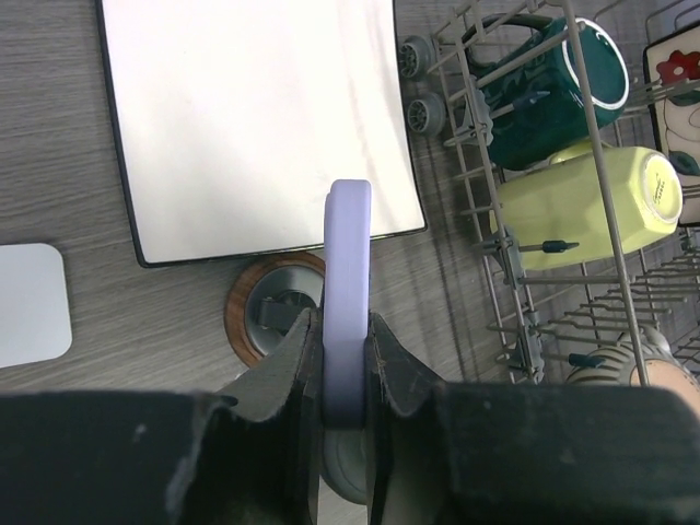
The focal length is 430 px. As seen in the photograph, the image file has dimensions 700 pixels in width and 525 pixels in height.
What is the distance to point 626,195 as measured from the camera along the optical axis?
0.883 ft

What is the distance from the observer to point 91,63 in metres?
0.259

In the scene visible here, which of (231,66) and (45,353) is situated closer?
(45,353)

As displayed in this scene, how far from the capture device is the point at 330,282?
0.387ft

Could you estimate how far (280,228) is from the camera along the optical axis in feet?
0.982

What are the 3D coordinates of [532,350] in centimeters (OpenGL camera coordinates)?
(13.4, -6.3, -31.6)

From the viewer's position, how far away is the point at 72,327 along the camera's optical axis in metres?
0.251

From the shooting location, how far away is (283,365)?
0.301 ft

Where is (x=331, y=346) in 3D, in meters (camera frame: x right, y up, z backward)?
(-0.005, -0.022, -0.114)

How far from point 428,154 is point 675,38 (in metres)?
0.323

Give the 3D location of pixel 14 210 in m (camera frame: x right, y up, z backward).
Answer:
(-0.189, 0.031, -0.239)

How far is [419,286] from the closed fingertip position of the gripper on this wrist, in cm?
23.2

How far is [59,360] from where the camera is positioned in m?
0.247

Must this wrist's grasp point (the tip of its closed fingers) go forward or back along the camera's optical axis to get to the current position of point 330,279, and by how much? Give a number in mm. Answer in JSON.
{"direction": "back", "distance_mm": 31}

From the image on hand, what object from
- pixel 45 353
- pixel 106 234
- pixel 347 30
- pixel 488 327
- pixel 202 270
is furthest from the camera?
pixel 488 327

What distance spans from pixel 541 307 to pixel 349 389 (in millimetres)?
387

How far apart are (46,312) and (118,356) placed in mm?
47

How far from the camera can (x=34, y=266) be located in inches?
9.33

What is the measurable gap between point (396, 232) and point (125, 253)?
19.1 cm

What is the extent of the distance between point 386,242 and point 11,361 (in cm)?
25.9

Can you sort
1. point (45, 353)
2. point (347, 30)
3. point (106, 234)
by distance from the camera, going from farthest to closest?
point (347, 30)
point (106, 234)
point (45, 353)

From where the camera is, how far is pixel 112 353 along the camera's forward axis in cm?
26.0

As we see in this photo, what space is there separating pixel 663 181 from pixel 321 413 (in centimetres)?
29.4

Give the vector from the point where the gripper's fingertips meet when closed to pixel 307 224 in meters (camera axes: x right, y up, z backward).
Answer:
(-0.028, 0.047, -0.161)

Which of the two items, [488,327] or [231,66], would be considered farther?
[488,327]

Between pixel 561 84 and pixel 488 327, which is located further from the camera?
pixel 488 327

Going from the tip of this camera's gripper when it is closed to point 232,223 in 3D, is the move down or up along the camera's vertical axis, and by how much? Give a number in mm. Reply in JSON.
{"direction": "up", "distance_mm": 45}
